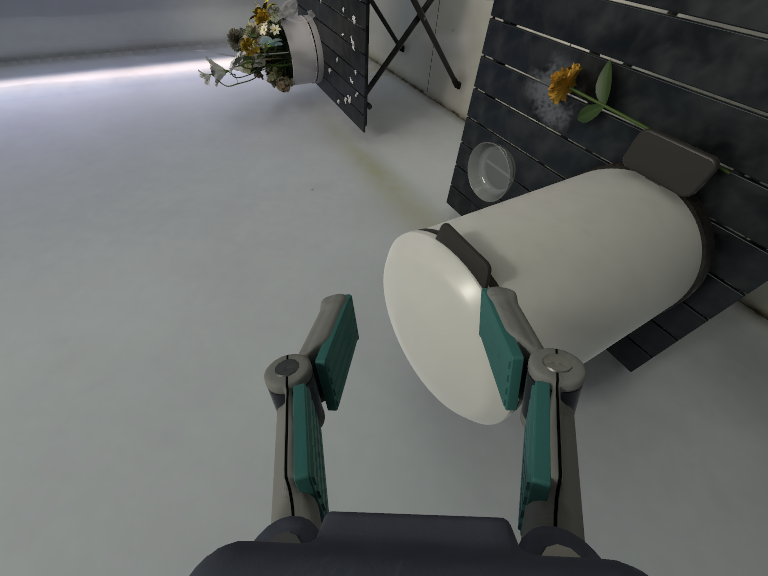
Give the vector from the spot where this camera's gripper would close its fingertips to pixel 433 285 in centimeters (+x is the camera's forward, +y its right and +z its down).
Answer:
(19.2, 3.7, -2.0)

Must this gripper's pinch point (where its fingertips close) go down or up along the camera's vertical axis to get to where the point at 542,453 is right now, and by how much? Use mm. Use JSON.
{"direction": "down", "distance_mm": 19}

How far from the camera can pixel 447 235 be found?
0.310m

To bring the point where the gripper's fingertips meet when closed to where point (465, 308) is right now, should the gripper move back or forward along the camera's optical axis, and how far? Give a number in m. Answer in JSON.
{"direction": "forward", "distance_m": 0.165}

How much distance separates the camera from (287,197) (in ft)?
2.983

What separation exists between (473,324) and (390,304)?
0.161 metres

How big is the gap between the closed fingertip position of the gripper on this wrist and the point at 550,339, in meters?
0.233

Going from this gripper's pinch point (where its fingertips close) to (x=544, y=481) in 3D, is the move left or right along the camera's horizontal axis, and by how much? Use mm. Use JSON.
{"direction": "right", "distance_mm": 19}

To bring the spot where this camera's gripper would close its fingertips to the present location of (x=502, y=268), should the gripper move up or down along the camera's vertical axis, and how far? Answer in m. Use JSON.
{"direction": "up", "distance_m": 0.036}

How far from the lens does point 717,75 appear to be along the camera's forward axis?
0.360 m

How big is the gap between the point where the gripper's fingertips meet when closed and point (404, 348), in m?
0.318

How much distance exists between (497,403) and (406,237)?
202mm

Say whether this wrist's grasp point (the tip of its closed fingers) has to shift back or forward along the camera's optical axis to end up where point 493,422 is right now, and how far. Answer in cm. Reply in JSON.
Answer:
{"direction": "forward", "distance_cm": 21.9}

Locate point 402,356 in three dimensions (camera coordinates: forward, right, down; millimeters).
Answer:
(611, 35, 131)

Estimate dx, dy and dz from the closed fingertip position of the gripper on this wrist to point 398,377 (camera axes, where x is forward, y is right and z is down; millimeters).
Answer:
(450, 13, 145)

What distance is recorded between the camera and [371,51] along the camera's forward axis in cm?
168.5

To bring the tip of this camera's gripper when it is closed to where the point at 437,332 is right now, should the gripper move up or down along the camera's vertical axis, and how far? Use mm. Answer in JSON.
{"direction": "down", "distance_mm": 29}

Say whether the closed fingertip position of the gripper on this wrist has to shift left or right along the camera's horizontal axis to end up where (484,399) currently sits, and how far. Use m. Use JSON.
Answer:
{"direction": "right", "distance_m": 0.088}

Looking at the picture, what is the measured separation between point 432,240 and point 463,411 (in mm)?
203

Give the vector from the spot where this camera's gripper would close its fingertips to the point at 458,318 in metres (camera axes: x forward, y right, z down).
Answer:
(0.174, 0.058, 0.012)
